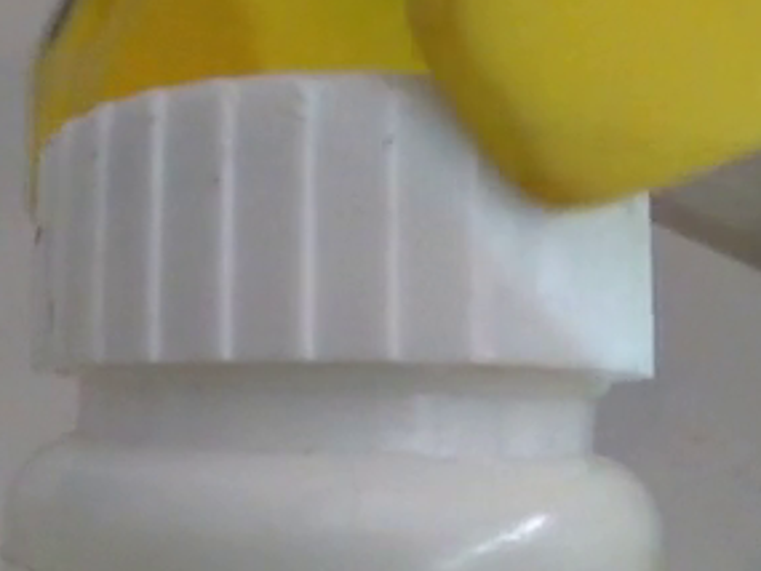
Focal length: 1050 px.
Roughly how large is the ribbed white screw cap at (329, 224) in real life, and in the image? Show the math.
Actual size ≈ 3.7 cm
Opposite edges: (38, 220), (646, 229)
Size in pixels = √((646 − 38)² + (229 − 220)²) = 608 px
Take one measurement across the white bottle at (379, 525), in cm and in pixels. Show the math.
Actual size ≈ 3.9 cm
Opposite edges: (9, 525), (655, 525)
Size in pixels = 655 − 9 = 646 px
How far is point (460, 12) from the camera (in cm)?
5.0
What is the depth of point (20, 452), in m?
0.37
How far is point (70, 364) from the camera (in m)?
0.06
